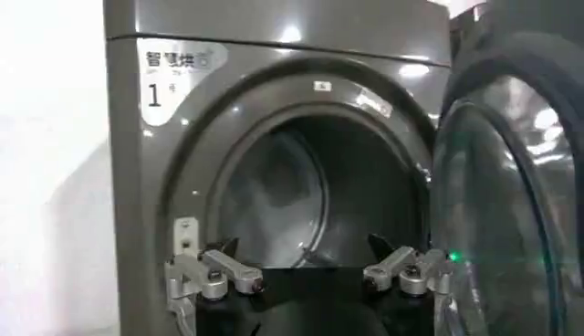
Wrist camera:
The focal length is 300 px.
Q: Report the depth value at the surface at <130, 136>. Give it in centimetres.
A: 43.5cm.
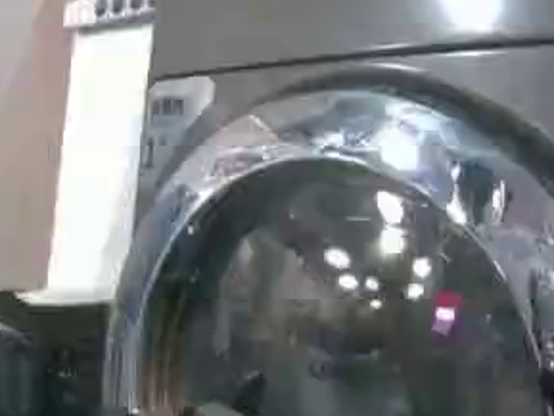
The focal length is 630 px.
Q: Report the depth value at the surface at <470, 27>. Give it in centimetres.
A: 50.5cm.
